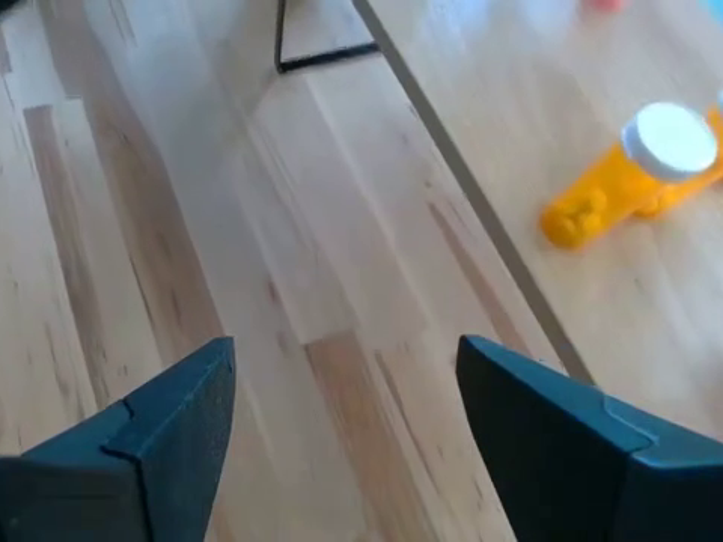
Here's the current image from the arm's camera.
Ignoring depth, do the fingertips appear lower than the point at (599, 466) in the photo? no
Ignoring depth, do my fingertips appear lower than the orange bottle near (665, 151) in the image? yes
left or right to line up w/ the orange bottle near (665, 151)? right
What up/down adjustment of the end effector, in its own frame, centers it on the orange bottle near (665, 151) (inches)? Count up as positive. 1.5
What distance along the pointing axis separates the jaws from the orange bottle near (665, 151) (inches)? 2.3
